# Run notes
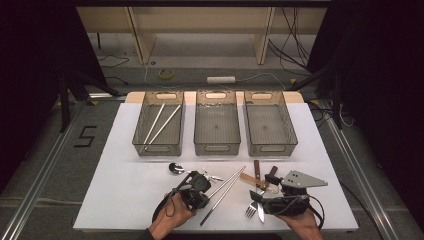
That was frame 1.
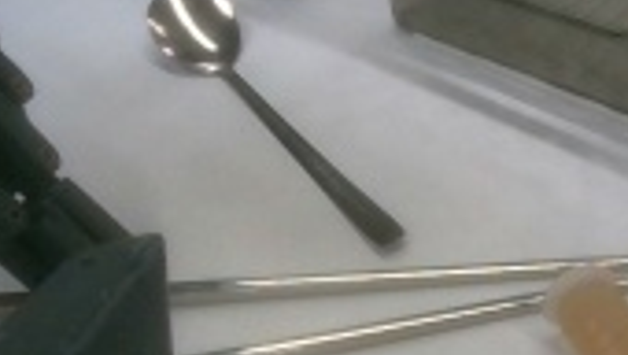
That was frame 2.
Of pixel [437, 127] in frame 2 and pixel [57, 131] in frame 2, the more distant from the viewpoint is pixel [57, 131] in frame 2.
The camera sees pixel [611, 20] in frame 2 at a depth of 260 millimetres.
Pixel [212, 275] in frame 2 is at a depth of 256 millimetres.
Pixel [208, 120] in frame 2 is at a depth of 319 millimetres.
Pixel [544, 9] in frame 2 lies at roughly 268 millimetres from the camera.
